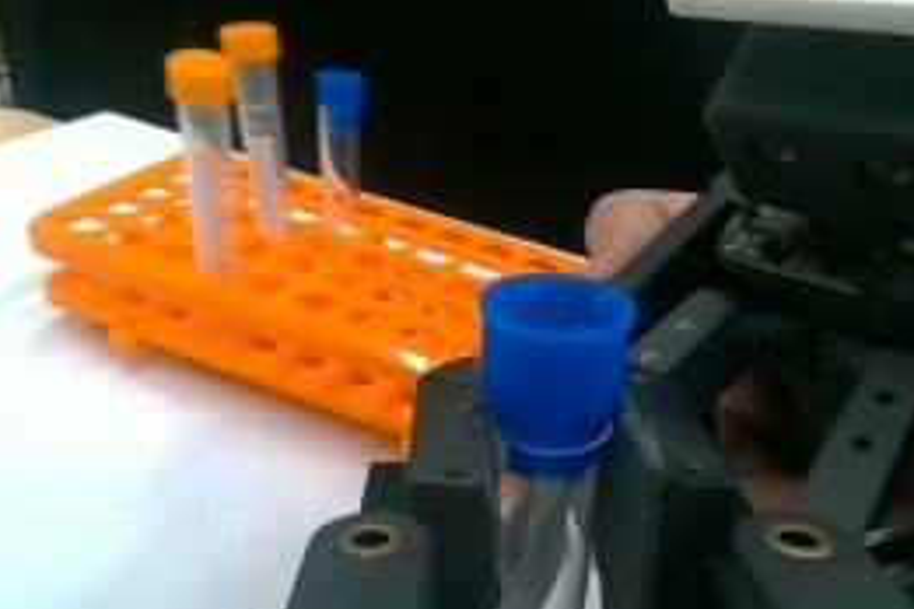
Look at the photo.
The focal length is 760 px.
Prompt: What is the longest dimension of the blue cap?
A. 1.7 inches B. 1.1 inches
Response: B

Prompt: What depth would a depth sensor at the camera report for the blue cap?
A. 3.5 inches B. 1.8 inches
Response: A

Prompt: In the real world, how wide is the blue cap (inches)?
Response: 0.7 inches.

